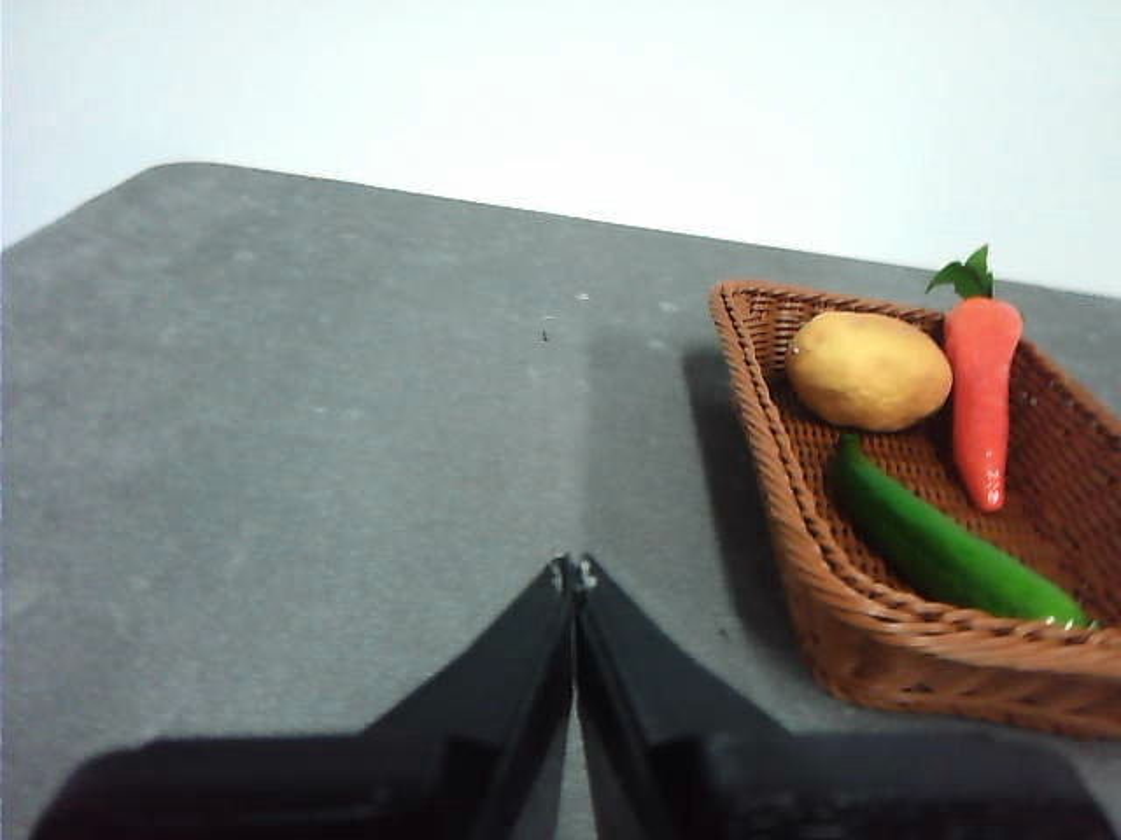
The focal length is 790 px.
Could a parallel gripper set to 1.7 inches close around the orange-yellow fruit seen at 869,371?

no

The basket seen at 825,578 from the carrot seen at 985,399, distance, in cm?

about 22.0 centimeters

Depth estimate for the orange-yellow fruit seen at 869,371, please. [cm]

about 40.3 centimeters

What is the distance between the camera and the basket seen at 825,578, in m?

about 0.249 meters

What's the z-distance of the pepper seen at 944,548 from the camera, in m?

about 0.314 meters

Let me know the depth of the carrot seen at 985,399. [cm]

about 41.3 centimeters

